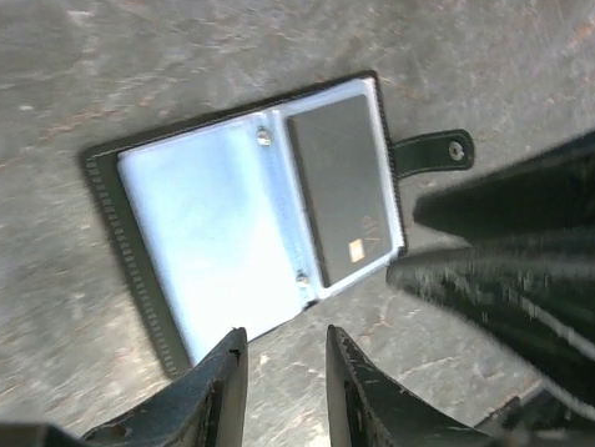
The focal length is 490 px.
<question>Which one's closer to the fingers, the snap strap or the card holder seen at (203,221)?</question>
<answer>The card holder.</answer>
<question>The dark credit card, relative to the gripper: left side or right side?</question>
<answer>Right.</answer>
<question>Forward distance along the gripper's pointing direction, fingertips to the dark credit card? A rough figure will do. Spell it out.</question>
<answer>One hundred eleven millimetres.</answer>
